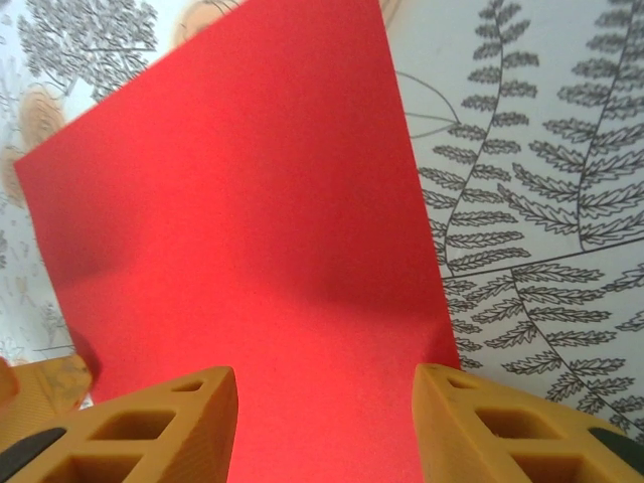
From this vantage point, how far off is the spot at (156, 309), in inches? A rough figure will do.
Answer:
6 in
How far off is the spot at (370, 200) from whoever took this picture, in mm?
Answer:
94 mm
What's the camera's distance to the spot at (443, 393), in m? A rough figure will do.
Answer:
0.08 m
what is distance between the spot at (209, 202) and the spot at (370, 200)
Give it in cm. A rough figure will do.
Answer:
5 cm
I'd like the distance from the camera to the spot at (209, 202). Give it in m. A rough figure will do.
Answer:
0.12 m
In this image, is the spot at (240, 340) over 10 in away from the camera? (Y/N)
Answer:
N
